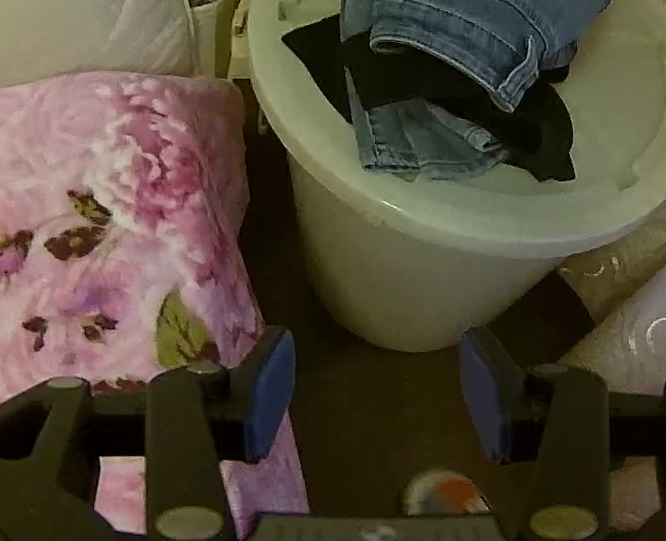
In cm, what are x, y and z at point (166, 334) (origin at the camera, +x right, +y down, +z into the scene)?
(-12.4, 4.9, 46.7)

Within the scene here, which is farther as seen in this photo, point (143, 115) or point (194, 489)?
point (143, 115)

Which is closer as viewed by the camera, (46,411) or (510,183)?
(46,411)

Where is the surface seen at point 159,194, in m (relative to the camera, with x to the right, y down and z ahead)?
(-0.143, -0.060, 0.514)

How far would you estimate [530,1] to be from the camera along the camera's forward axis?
16.07 inches

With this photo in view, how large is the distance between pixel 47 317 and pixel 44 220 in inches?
3.31

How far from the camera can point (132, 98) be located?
21.46 inches

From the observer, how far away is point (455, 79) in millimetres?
415

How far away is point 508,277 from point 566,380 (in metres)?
0.592

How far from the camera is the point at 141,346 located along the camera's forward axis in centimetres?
45.6

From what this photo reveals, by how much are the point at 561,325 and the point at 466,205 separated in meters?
0.513

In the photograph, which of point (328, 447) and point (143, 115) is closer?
point (143, 115)

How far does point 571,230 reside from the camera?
522 millimetres

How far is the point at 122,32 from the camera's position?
21.09 inches

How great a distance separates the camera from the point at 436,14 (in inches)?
15.51

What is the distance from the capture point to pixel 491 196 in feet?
1.697

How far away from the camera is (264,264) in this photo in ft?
3.200

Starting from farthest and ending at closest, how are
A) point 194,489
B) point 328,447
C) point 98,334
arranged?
1. point 328,447
2. point 98,334
3. point 194,489

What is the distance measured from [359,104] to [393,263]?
0.670 feet

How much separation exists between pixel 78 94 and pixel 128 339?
0.778ft

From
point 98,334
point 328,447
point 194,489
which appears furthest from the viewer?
point 328,447

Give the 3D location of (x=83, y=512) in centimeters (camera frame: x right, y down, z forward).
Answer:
(-2.9, 2.8, 6.6)

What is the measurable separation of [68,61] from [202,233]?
0.215 m
